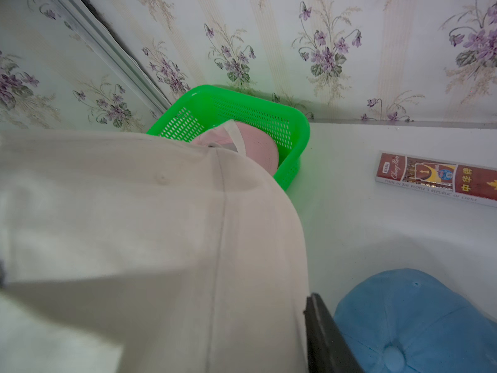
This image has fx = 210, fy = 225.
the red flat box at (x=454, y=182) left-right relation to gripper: Right.
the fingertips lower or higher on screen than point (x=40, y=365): Higher.
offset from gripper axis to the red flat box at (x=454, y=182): Right 26 cm, then down 5 cm.
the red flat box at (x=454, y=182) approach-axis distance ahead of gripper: 22 cm.
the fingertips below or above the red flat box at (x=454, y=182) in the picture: Below.
